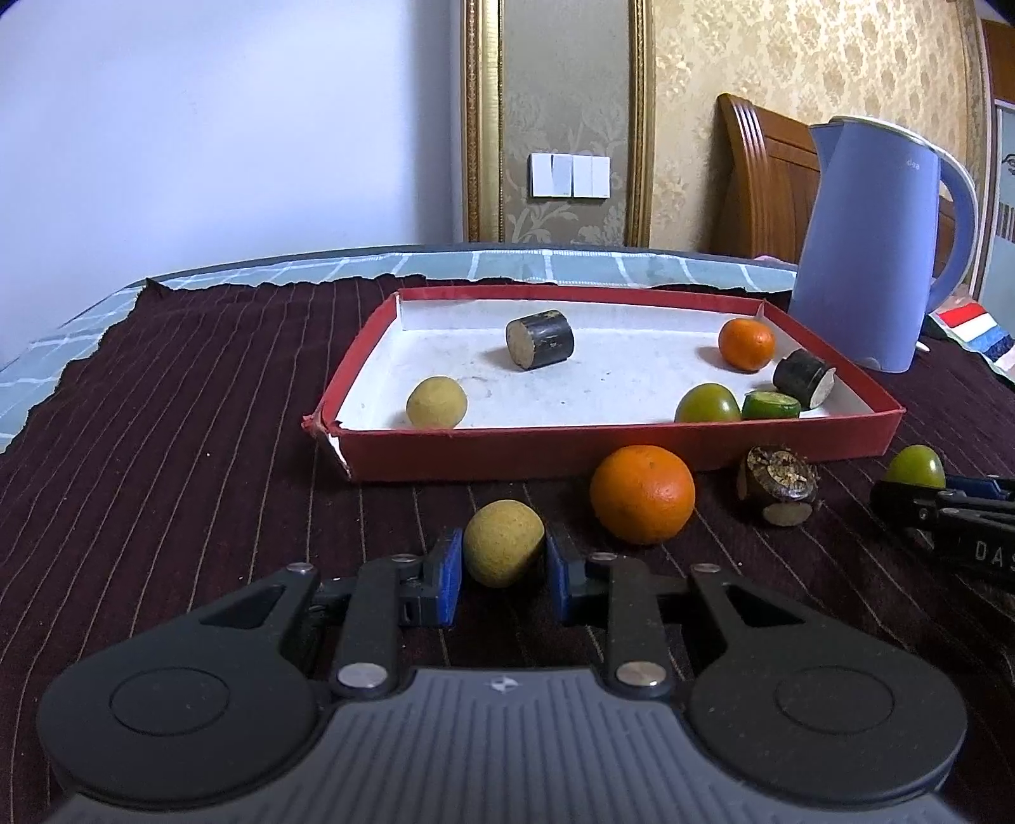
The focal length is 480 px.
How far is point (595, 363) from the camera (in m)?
0.316
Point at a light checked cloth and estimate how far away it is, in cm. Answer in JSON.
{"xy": [318, 267], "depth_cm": 58.0}
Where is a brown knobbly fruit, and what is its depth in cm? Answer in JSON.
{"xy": [779, 485], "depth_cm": 18.3}
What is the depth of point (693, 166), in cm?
95.5
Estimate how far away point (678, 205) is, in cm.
99.7
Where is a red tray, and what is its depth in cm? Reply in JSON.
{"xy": [609, 444], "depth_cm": 19.9}
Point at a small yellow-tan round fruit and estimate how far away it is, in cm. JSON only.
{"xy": [503, 542], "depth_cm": 14.0}
